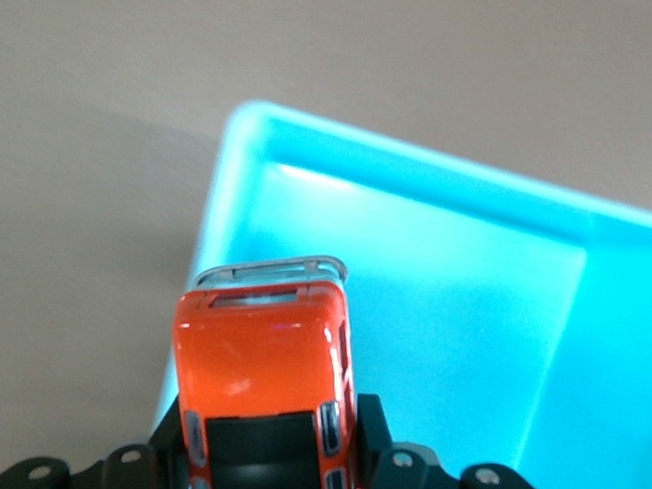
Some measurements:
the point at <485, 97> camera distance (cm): 30
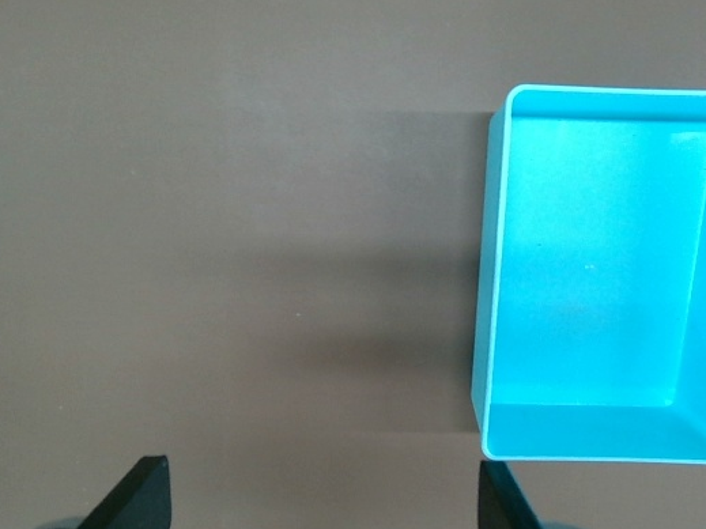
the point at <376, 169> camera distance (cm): 52
